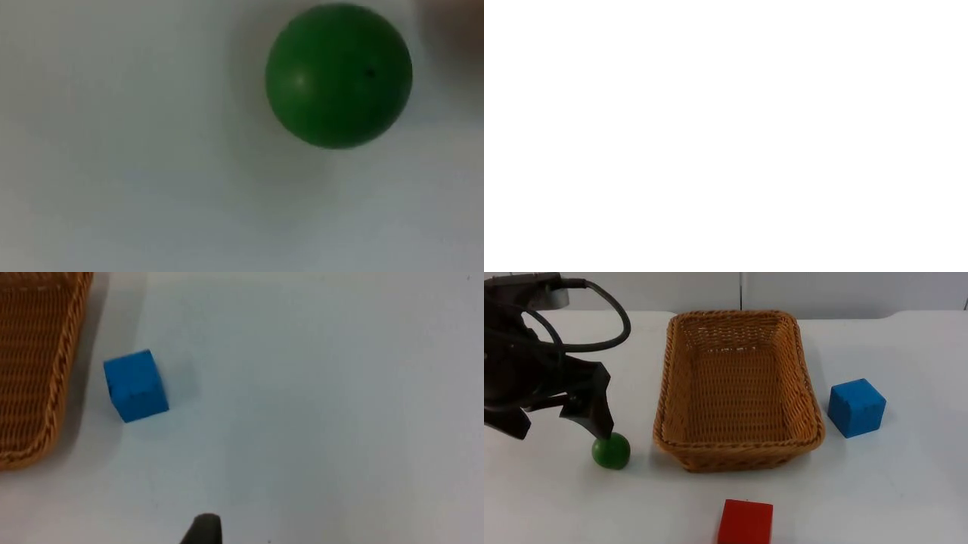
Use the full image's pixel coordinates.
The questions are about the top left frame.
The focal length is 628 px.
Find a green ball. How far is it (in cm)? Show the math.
Position in the image: (340, 75)
Edges: (264, 76), (412, 76)
Span in the image = 412 - 264 = 148 px
Physical span ≈ 4.3 cm
Distance from the camera = focal length · physical span / span in the image = 628 · 4.3 / 148 = 18.2 cm
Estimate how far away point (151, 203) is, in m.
0.214
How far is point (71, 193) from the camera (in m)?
0.210
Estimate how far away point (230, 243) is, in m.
0.220
